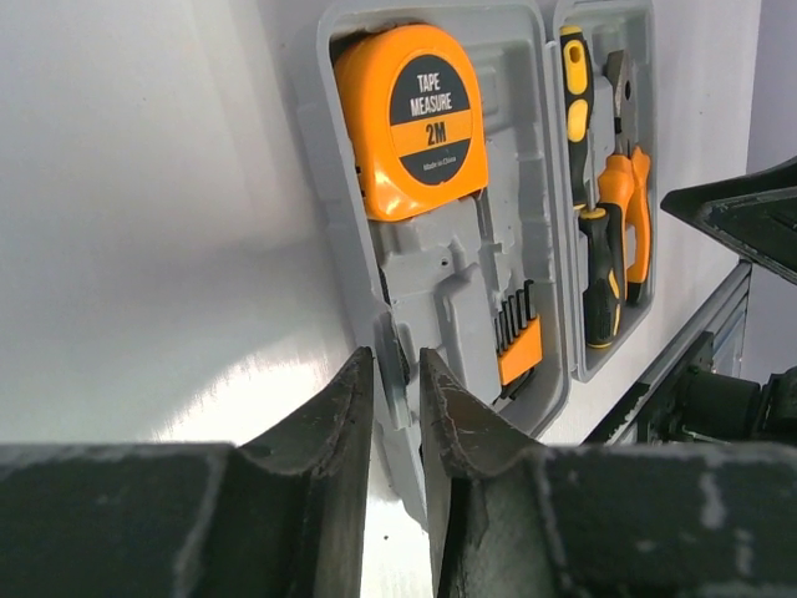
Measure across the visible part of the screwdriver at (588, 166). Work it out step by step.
Real span ≈ 17.6 cm
Edges: (576, 27), (605, 347)
Span in pixels = sqrt((605 - 576)^2 + (347 - 27)^2) = 321 px
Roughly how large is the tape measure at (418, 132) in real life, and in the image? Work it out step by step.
Real span ≈ 5.6 cm
Edges: (395, 29), (435, 206)
Span in pixels = sqrt((435 - 395)^2 + (206 - 29)^2) = 181 px
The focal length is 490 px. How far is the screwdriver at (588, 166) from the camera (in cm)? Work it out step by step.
Distance from the camera = focal length * real span / span in pixels = 490 * 17.6 / 321 = 26.9 cm
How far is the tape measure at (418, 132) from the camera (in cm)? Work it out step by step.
Distance from the camera = focal length * real span / span in pixels = 490 * 5.6 / 181 = 15.2 cm
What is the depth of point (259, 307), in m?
0.154
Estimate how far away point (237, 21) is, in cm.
13.6
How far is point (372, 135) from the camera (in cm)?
14.3
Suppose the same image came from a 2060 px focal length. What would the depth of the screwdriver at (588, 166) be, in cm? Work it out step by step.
Distance from the camera = focal length * real span / span in pixels = 2060 * 17.6 / 321 = 112.9 cm
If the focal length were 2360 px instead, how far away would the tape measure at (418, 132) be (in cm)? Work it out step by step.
Distance from the camera = focal length * real span / span in pixels = 2360 * 5.6 / 181 = 73.0 cm
